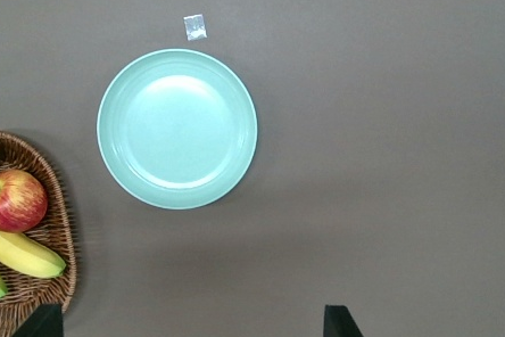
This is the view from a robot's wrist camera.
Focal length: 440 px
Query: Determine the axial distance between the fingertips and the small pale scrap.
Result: 40.7 centimeters.
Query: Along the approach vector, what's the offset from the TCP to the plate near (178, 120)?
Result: 40.2 centimeters.
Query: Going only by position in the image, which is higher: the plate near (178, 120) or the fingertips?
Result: The plate near (178, 120).
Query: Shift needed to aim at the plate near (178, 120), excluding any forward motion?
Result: Left by 4.7 centimeters; up by 6.2 centimeters.
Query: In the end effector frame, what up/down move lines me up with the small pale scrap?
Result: Up by 18.4 centimeters.
